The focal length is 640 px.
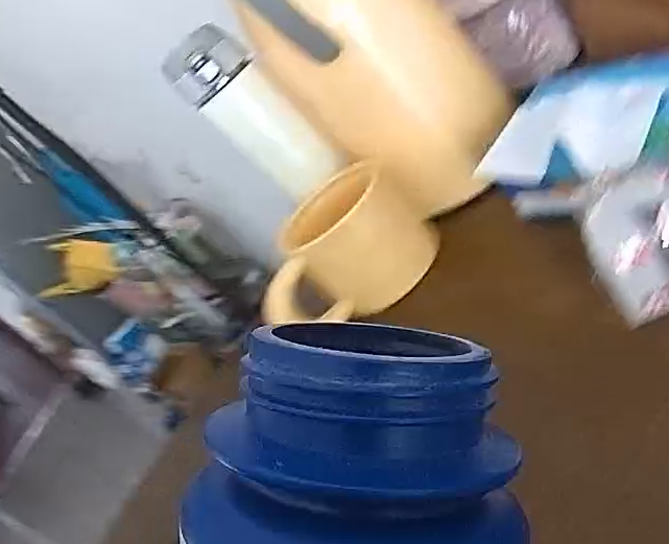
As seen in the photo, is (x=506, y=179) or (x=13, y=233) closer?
(x=506, y=179)

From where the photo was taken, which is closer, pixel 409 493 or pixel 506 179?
pixel 409 493

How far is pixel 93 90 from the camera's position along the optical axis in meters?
1.597

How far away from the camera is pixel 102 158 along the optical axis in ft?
6.765

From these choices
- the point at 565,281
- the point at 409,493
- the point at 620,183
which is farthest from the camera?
the point at 565,281

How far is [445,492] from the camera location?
8.7 cm

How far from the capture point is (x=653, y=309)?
28.7 centimetres

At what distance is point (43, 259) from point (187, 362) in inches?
34.56

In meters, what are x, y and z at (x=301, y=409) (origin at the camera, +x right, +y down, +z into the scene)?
(-0.005, 0.020, 0.090)

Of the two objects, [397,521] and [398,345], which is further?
[398,345]

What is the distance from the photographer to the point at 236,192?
64.21 inches

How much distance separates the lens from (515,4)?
1.745 ft

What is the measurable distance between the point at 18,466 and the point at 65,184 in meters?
2.284

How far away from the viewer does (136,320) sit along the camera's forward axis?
2625mm

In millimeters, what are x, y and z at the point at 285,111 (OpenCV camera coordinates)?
(-38, -128, 493)

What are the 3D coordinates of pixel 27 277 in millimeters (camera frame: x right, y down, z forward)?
(-1283, -36, 2500)

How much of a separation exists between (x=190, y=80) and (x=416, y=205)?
0.199 m

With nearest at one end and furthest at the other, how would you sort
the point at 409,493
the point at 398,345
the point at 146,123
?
the point at 409,493
the point at 398,345
the point at 146,123

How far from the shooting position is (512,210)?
445 mm

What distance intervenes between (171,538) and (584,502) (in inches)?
12.71

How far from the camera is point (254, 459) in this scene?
0.091 meters

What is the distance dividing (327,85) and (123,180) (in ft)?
6.021

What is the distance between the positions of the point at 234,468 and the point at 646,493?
20.3cm
